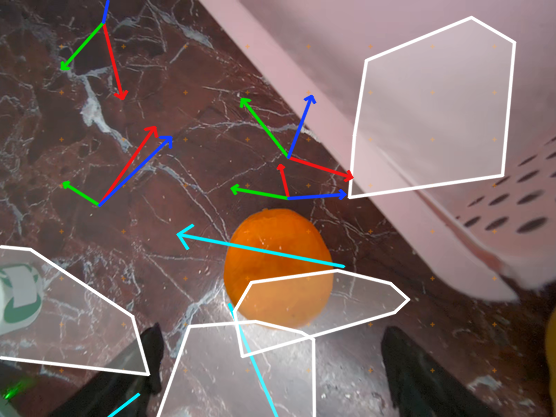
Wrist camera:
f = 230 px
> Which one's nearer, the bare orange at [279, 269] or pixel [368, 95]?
The bare orange at [279, 269]
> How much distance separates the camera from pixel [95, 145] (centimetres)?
20 cm
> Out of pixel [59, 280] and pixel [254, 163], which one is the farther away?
Pixel [59, 280]
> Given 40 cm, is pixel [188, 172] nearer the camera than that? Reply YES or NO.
YES
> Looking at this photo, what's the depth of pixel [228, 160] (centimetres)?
18 cm
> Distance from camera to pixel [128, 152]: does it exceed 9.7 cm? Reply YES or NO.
YES
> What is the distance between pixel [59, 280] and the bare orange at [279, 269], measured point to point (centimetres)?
21 cm
